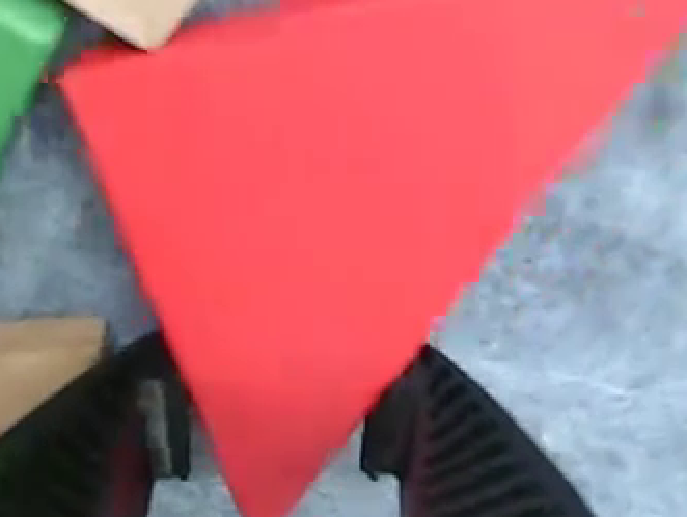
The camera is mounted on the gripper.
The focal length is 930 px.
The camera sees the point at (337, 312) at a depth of 0.109 meters.
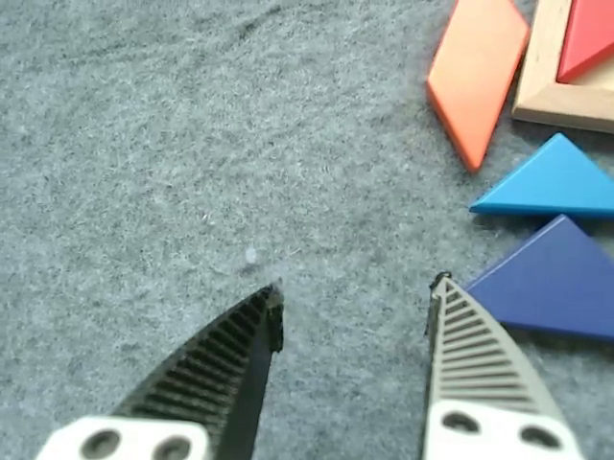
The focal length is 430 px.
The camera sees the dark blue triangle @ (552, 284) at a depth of 0.123 meters.
